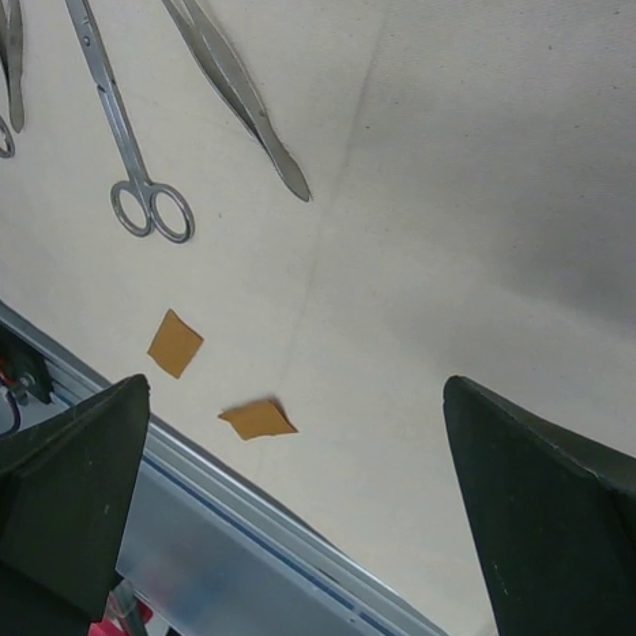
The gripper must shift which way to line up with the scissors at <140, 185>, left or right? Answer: Confirmed: left.
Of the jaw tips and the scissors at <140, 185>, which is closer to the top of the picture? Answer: The scissors at <140, 185> is closer to the top edge than the jaw tips.
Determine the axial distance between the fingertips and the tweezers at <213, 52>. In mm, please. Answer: The tweezers at <213, 52>: 99 mm.
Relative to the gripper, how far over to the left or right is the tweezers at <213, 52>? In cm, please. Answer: Just about 2.8 cm to the left.
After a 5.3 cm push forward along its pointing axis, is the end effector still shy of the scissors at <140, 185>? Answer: Yes.
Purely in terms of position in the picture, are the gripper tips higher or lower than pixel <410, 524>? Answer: The gripper tips are higher in the picture.
